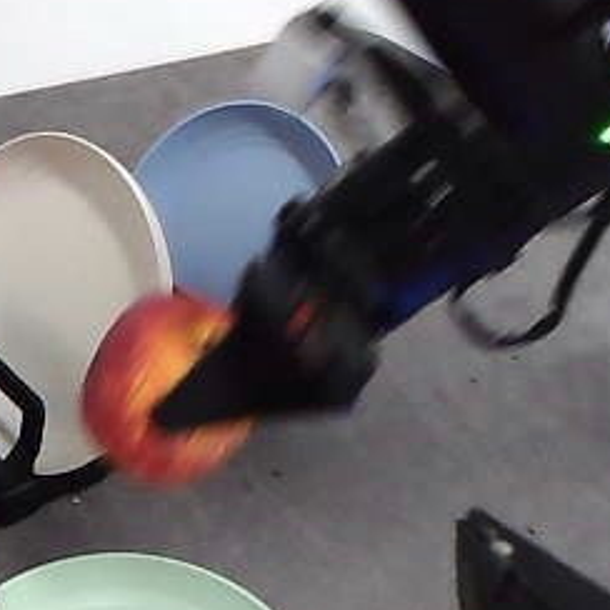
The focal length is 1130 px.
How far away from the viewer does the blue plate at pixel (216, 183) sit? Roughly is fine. Close to 779 mm.
